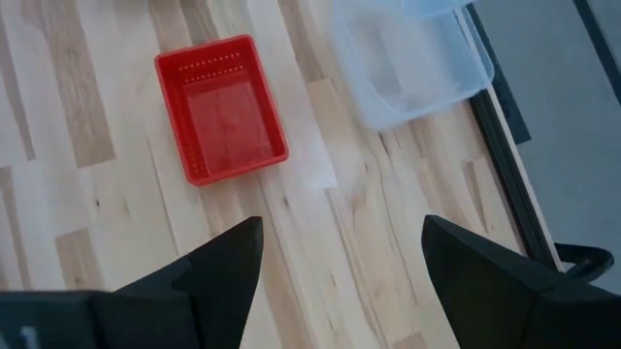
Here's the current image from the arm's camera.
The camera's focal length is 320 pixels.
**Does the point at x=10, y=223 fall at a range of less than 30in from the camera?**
Yes

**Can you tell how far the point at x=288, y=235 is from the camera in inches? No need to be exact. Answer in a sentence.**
The camera is 16in from the point at x=288, y=235.

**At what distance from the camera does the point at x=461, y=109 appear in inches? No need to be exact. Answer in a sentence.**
That's 18in.

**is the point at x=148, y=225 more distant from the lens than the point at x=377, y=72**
No

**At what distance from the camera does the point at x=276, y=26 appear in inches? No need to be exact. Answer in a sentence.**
The depth is 18in.

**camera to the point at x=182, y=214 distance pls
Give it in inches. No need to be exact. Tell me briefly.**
Approximately 16in.

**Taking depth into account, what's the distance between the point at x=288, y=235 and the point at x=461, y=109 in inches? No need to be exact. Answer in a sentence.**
They're about 12in apart.

